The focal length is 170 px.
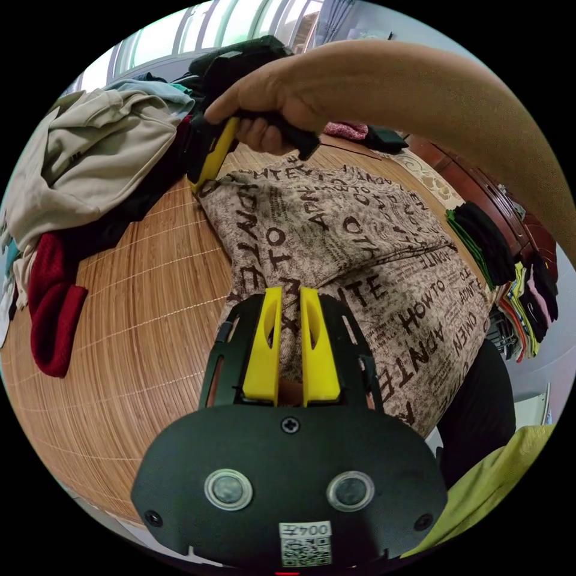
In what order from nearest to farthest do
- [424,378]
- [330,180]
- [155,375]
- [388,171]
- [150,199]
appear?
[155,375] → [424,378] → [150,199] → [330,180] → [388,171]

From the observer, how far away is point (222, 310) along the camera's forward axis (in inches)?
8.77

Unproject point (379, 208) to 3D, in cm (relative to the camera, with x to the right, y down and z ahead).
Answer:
(26.7, -25.3, 43.1)

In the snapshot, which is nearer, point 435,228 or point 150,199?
point 150,199

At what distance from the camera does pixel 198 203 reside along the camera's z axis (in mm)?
337

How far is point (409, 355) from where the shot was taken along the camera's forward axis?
0.855 feet

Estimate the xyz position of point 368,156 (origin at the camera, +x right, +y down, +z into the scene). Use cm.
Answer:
(49.7, -86.4, 79.7)

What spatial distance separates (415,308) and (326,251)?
235 millimetres

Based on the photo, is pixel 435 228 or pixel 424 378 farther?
pixel 435 228

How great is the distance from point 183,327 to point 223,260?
132 mm

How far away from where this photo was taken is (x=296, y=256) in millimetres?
288

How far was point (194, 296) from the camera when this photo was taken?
0.244 metres

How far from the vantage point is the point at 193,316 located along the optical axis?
231 mm

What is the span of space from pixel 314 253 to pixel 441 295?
1.284 feet

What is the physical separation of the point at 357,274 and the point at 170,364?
357 mm

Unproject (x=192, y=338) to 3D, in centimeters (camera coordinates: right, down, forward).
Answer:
(-14.2, 6.6, 21.7)

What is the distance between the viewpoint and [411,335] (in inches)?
11.04

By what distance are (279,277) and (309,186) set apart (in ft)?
1.106

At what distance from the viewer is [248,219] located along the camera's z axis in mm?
293

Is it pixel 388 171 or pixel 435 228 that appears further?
pixel 388 171

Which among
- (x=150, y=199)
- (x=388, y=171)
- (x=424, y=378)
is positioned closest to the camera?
(x=424, y=378)

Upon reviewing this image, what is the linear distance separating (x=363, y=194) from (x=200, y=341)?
0.612 m

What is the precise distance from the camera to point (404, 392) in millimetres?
227
